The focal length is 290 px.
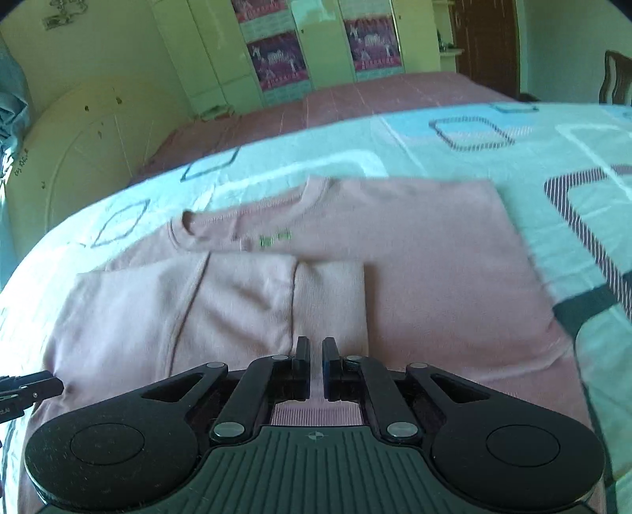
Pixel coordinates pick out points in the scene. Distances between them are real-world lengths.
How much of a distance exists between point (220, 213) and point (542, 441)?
0.353 meters

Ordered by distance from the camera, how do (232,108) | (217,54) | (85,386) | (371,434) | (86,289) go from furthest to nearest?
(232,108)
(217,54)
(86,289)
(85,386)
(371,434)

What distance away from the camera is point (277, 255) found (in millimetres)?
250

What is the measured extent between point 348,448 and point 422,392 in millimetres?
32

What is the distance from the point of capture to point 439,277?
0.651ft

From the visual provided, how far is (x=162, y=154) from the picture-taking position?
1417 millimetres

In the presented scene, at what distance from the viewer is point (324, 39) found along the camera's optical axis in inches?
67.24

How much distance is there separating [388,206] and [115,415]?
0.259m

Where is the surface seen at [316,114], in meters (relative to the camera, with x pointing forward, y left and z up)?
(1.218, 0.001, 0.729)

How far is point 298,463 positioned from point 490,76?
344.4 cm

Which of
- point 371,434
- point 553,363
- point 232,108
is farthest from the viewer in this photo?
point 232,108

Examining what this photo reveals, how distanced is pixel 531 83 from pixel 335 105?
2688 millimetres

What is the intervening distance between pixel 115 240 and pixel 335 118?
100.0 cm

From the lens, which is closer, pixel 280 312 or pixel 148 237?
pixel 280 312

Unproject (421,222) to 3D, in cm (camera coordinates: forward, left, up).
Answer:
(23.9, -8.9, 4.3)

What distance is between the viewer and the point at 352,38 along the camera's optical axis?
1705 millimetres

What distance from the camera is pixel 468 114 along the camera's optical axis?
1.288ft

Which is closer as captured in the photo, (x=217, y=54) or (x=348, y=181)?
(x=348, y=181)

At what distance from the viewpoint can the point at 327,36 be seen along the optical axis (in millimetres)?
1690

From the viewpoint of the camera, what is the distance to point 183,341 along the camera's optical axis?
0.211 m

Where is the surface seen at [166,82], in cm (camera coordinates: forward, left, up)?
(164.1, 111.3, 141.6)

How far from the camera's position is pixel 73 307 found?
28.4 cm

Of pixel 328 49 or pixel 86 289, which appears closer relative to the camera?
pixel 86 289
